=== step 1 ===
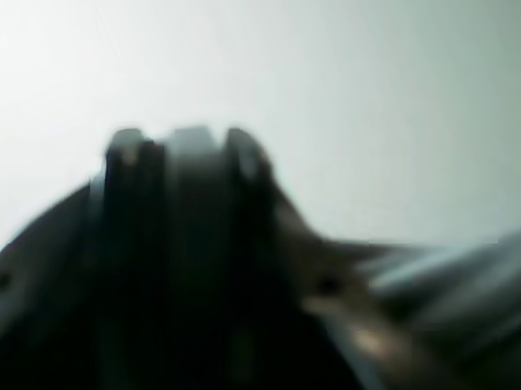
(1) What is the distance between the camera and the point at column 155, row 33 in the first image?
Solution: 0.562 metres
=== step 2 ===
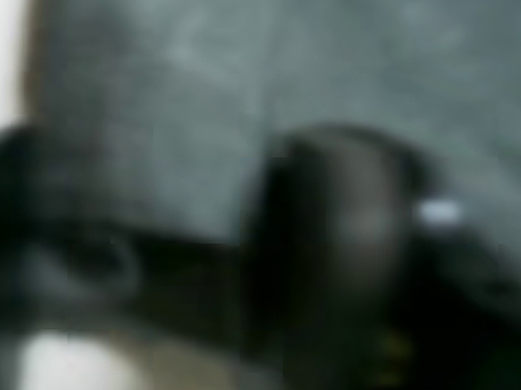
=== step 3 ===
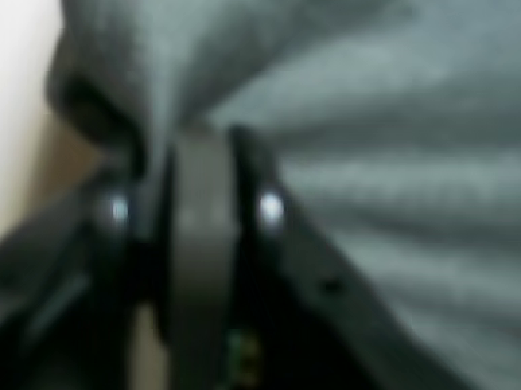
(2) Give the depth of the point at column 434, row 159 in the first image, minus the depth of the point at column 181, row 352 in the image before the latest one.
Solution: 0.533 metres
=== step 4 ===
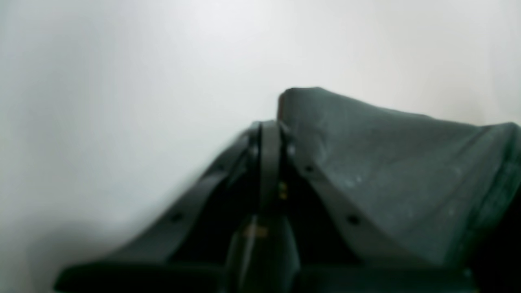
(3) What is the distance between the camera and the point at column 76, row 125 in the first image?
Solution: 0.596 metres
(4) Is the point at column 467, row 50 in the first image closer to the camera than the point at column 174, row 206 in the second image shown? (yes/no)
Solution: no
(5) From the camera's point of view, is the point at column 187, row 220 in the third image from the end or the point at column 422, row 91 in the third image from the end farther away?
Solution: the point at column 422, row 91 in the third image from the end
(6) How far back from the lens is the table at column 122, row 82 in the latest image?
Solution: 0.082 metres
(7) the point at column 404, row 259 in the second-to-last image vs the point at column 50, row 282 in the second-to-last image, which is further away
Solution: the point at column 404, row 259 in the second-to-last image
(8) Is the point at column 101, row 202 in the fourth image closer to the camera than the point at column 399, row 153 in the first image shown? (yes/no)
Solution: yes
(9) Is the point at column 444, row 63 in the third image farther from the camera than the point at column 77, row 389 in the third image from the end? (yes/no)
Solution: yes
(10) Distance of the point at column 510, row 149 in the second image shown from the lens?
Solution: 0.142 metres
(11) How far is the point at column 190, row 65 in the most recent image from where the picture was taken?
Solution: 0.090 metres
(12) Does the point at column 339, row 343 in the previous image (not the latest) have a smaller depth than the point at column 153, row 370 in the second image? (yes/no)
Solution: yes
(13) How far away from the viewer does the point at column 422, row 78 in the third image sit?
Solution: 0.157 metres
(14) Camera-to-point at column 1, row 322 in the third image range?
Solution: 0.074 metres
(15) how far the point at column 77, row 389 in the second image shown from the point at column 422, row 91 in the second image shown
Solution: 0.080 metres
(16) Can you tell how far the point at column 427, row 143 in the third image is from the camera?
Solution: 0.158 metres
